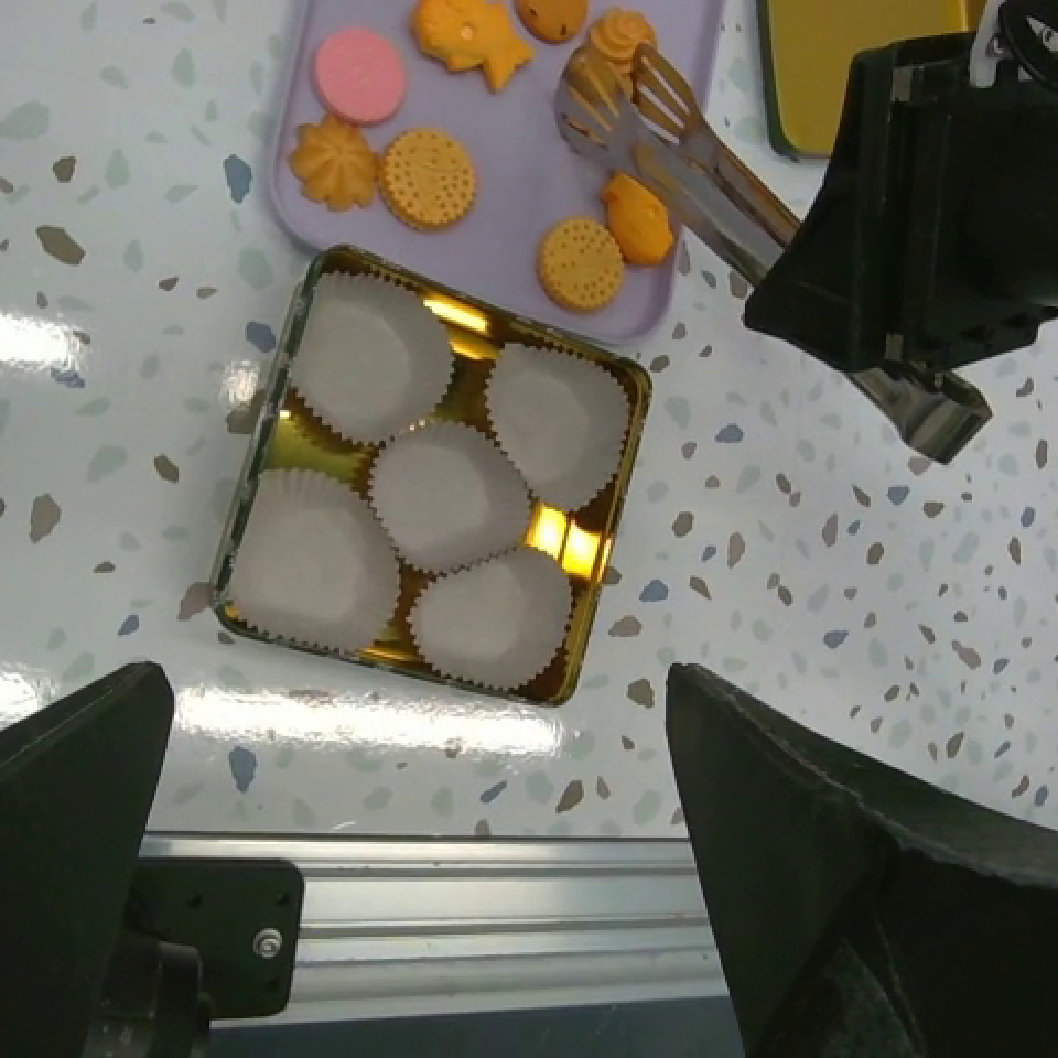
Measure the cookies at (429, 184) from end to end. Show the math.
Actual size: about 4.9 cm
Edge pixels: (412, 130), (444, 228)
Size in the image = sqrt((444 - 412)^2 + (228 - 130)^2) = 103 px
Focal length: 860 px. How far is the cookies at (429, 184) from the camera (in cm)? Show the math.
Depth = focal length * actual size / size in the image = 860 * 4.9 / 103 = 40.9 cm
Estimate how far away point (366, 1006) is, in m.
0.42
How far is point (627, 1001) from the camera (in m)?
0.47
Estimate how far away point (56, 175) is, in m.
0.37
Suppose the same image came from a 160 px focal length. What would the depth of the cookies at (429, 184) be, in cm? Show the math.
Depth = focal length * actual size / size in the image = 160 * 4.9 / 103 = 7.6 cm
